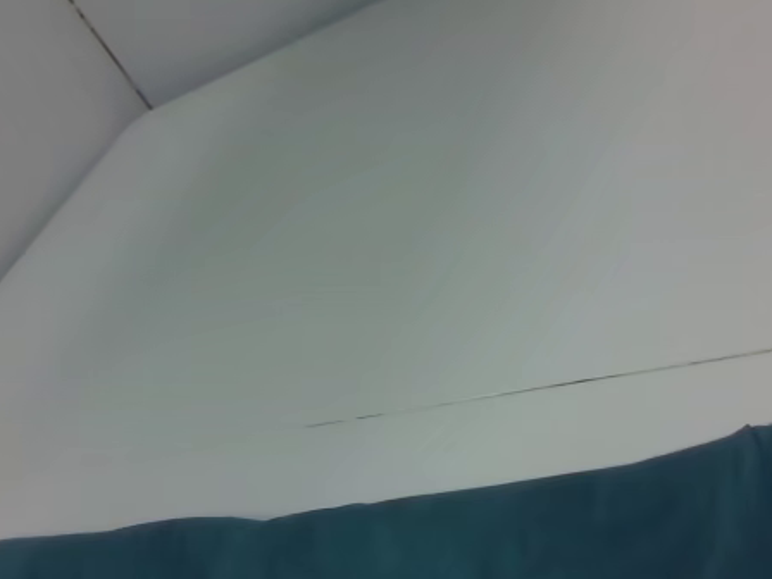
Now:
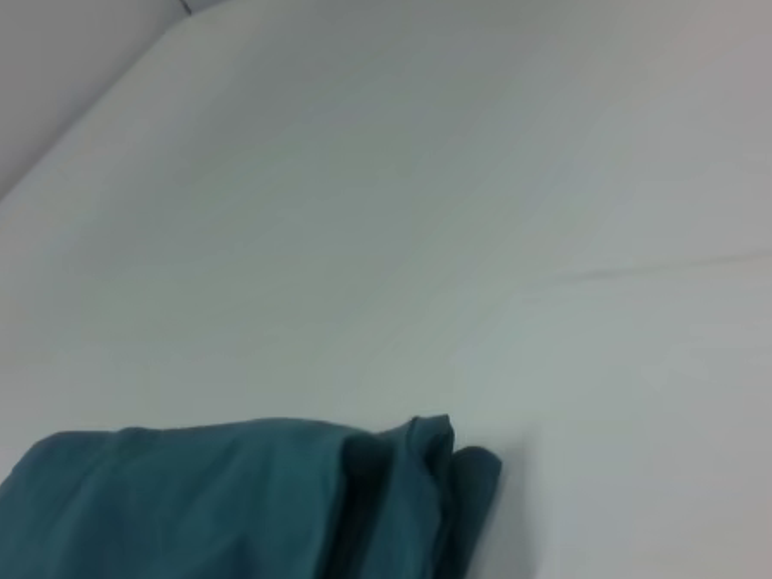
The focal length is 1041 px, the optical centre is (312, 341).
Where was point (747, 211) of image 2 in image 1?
[719, 305]
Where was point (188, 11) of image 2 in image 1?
[148, 106]
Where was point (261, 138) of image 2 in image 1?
[229, 239]
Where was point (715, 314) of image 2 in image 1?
[699, 419]
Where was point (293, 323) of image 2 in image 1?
[276, 438]
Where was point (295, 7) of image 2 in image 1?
[253, 99]
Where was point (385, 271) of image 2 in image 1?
[363, 379]
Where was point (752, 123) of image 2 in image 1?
[714, 210]
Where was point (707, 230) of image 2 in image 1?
[681, 326]
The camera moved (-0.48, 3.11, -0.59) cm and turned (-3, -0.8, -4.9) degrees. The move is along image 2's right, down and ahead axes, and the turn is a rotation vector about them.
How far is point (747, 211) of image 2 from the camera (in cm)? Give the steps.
In image 1: (719, 305)
Lens distortion: small
Corrected for the turn = (719, 305) rotated by (3, 0.8, 4.9) degrees = (741, 286)
Shift in y = 286 - 211 = 75 px
Pixels from centre = 286 - 341 = -55 px
Depth = (focal length * move down - pixels from centre * move ahead) / shift = (1041 * 3.11 - (-55) * (-0.59)) / 75 = (3237.51 - 32.45) / 75 = 3205.06 / 75 = 42.7 cm
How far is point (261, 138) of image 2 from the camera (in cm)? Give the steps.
In image 1: (229, 239)
Lens distortion: small
Corrected for the turn = (229, 239) rotated by (3, 0.8, 4.9) degrees = (254, 178)
Shift in y = 178 - 138 = 40 px
Pixels from centre = 178 - 341 = -163 px
Depth = (focal length * move down - pixels from centre * move ahead) / shift = (1041 * 3.11 - (-163) * (-0.59)) / 40 = (3237.51 - 96.17) / 40 = 3141.34 / 40 = 78.5 cm
